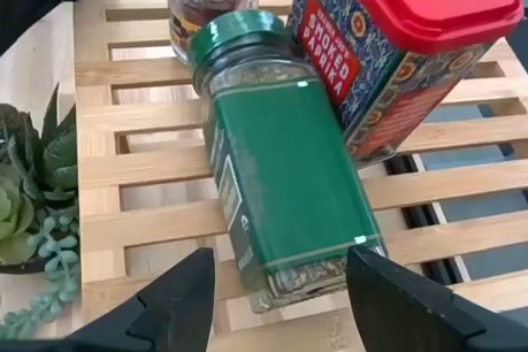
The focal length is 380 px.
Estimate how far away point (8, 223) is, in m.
0.230
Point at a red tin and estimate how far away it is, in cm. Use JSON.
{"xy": [398, 69], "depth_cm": 10.7}
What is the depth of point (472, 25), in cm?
10.1
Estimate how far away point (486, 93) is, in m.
0.201
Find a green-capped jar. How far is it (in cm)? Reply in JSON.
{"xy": [281, 173], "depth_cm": 11.7}
